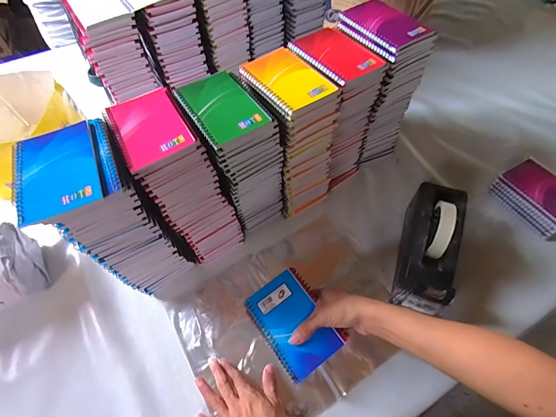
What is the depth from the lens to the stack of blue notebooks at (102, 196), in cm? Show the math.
Edges: (50, 132), (149, 294)
Real span parallel to the image plane ≈ 28.2 cm
Span in the image = sqrt((149 - 50)^2 + (294 - 132)^2) = 190 px
Focal length ≈ 310 px
Depth = focal length * real span / span in the image = 310 * 28.2 / 190 = 46.0 cm
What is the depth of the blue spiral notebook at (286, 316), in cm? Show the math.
Edges: (262, 286), (323, 363)
Real span parallel to the image plane ≈ 13.9 cm
Span in the image = sqrt((323 - 262)^2 + (363 - 286)^2) = 98 px
Depth = focal length * real span / span in the image = 310 * 13.9 / 98 = 44.0 cm
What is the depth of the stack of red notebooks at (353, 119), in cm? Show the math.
Edges: (314, 32), (355, 172)
Real span parallel to the image plane ≈ 26.8 cm
Span in the image = sqrt((355 - 314)^2 + (172 - 32)^2) = 146 px
Depth = focal length * real span / span in the image = 310 * 26.8 / 146 = 56.9 cm
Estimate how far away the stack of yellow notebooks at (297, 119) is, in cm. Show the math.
Edges: (279, 48), (325, 197)
Real span parallel to the image plane ≈ 27.0 cm
Span in the image = sqrt((325 - 279)^2 + (197 - 48)^2) = 156 px
Depth = focal length * real span / span in the image = 310 * 27.0 / 156 = 53.7 cm
